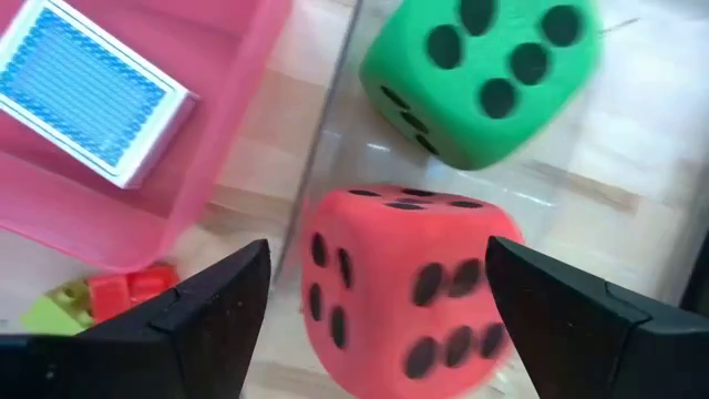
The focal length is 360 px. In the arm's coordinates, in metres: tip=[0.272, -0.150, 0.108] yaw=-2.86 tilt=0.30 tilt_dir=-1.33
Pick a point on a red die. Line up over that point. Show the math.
Red die: pixel (404, 282)
Where the gripper would land: (381, 242)
Error right in the image ~ 0.009 m
Error up in the image ~ -0.014 m
Image right, in the arm's axes = (cos(yaw), sin(yaw)) = (cos(-2.86), sin(-2.86)) = (-0.961, -0.278)
Image up, in the arm's axes = (-sin(yaw), cos(yaw)) = (0.278, -0.961)
Move = error right * image right + error up * image up = 0.009 * (-0.961, -0.278) + (-0.014) * (0.278, -0.961) = (-0.013, 0.011) m
Target = tip + move = (0.272, -0.150) + (-0.013, 0.011) = (0.259, -0.139) m
Distance to move = sqrt((-0.013)**2 + 0.011**2) = 0.017 m
Already lined up (within 0.02 m)? 0.017 < 0.02, so yes
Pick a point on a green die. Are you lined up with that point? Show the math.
Green die: pixel (481, 72)
Where the gripper would land: (381, 242)
Error right in the image ~ 0.042 m
Error up in the image ~ 0.067 m
Image right, in the arm's axes = (cos(yaw), sin(yaw)) = (cos(-2.86), sin(-2.86)) = (-0.961, -0.278)
Image up, in the arm's axes = (-sin(yaw), cos(yaw)) = (0.278, -0.961)
Move = error right * image right + error up * image up = 0.042 * (-0.961, -0.278) + 0.067 * (0.278, -0.961) = (-0.022, -0.076) m
Target = tip + move = (0.272, -0.150) + (-0.022, -0.076) = (0.250, -0.226) m
Distance to move = sqrt((-0.022)**2 + (-0.076)**2) = 0.079 m
Lined up (within 0.02 m)? 0.079 >= 0.02, so no
